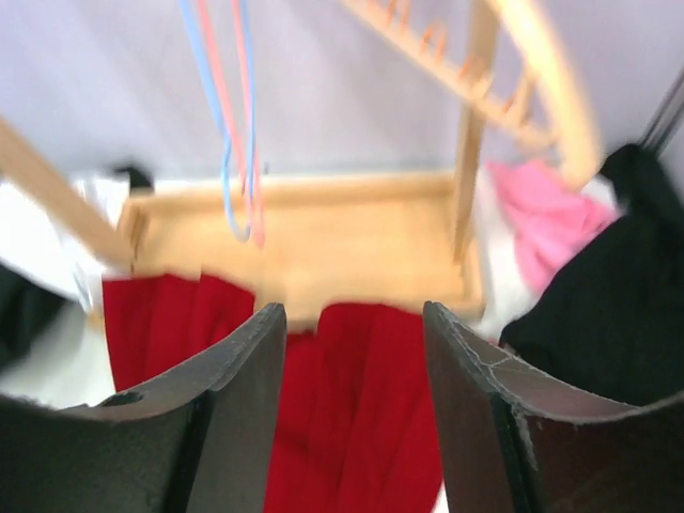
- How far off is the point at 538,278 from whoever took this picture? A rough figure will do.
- roughly 65 centimeters
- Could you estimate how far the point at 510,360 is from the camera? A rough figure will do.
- roughly 9 centimeters
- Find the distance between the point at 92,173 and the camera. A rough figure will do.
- roughly 91 centimeters
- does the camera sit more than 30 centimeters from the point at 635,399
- yes
